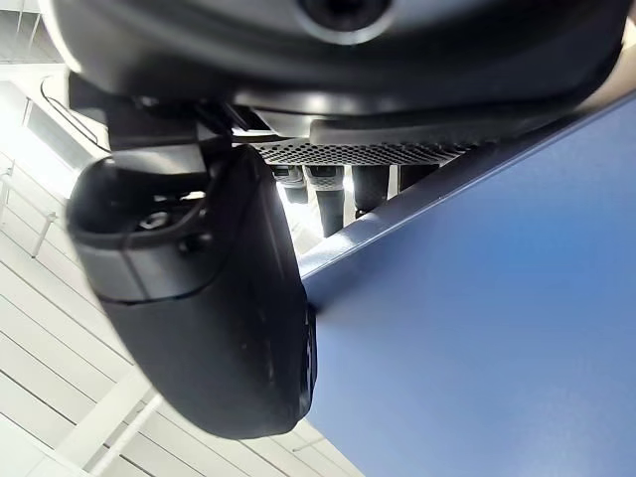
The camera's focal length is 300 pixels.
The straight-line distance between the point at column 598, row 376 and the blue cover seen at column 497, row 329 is 3 cm.
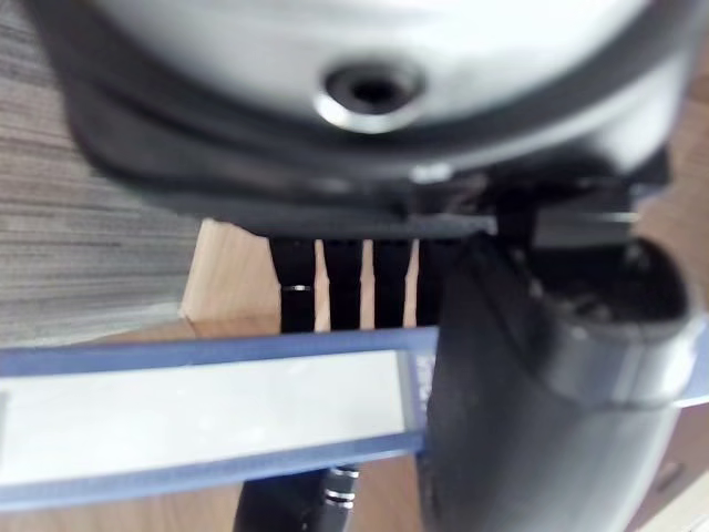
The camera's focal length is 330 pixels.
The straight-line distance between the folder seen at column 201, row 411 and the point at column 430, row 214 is 6 cm.
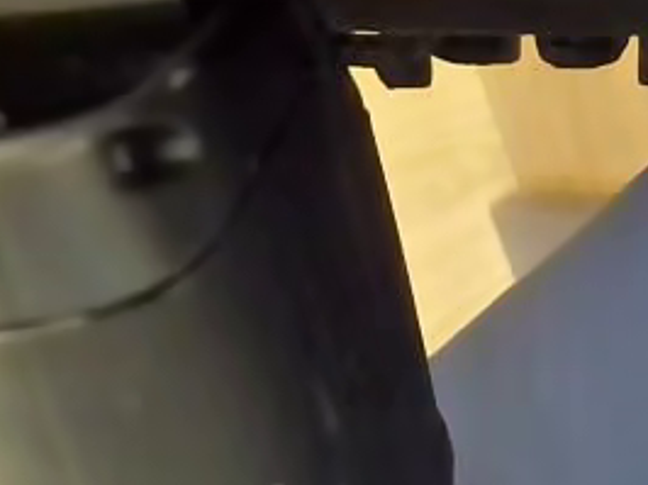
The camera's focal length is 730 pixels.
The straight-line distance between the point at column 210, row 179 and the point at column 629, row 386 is 7 cm.
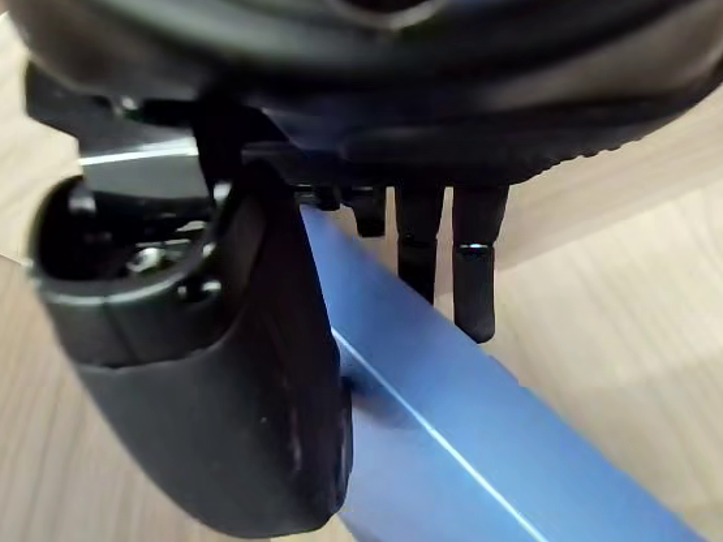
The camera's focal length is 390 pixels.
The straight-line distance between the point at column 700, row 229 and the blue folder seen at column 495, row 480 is 33 cm.
